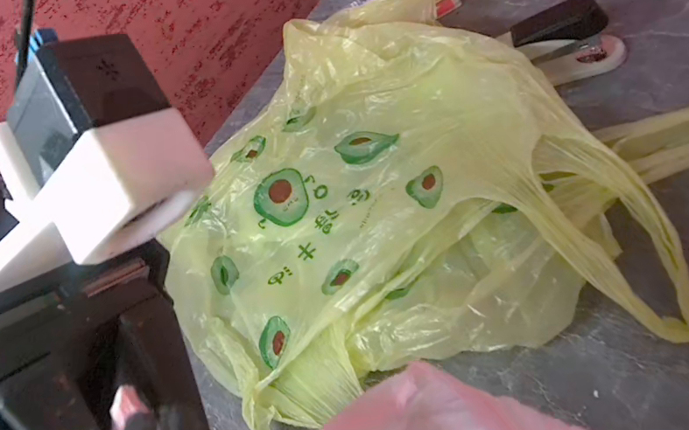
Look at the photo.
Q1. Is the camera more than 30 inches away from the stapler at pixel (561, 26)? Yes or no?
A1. no

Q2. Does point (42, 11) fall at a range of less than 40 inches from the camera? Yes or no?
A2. yes

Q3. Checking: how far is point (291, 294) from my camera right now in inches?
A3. 22.9 inches

